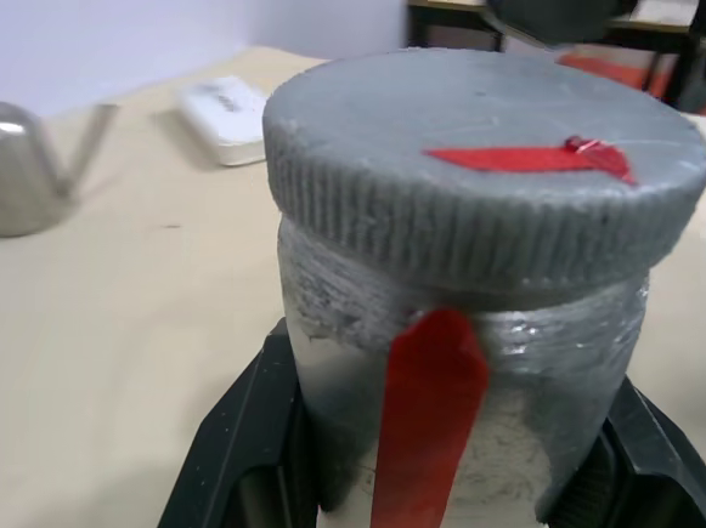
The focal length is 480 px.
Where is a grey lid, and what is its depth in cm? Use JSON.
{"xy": [470, 231], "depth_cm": 5.0}
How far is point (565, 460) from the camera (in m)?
0.061
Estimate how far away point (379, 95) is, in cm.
5.9
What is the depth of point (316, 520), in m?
0.073
